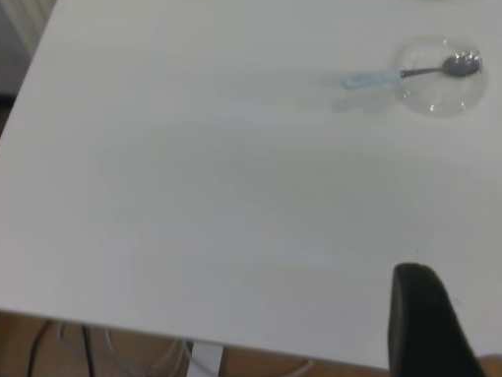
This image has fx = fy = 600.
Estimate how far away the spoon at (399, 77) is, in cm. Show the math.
Real size ≈ 12.9 cm
Opposite edges: (348, 89), (480, 60)
Size in pixels = sqrt((480 - 348)^2 + (89 - 60)^2) = 135 px
Depth = focal length * real size / size in pixels = 600 * 12.9 / 135 = 57.3 cm
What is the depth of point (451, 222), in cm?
51.2
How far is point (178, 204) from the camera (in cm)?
51.9
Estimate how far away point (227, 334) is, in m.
0.474
